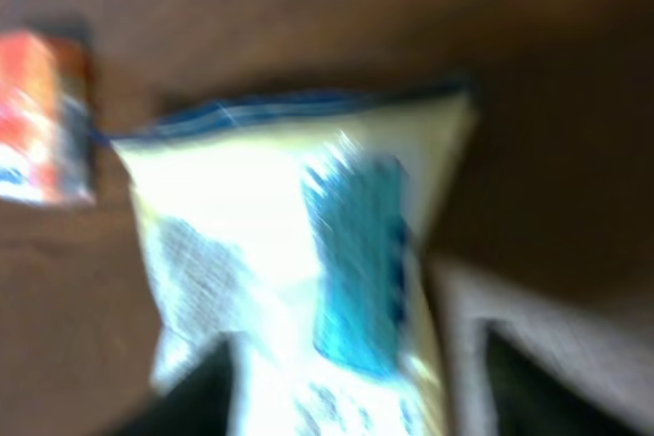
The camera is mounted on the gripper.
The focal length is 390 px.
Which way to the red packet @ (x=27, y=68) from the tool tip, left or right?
Left.
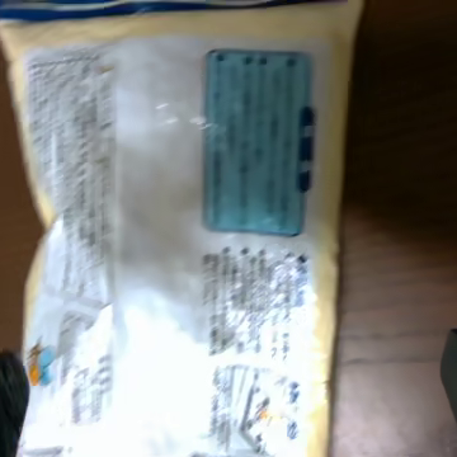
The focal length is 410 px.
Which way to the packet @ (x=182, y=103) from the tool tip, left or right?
Left.
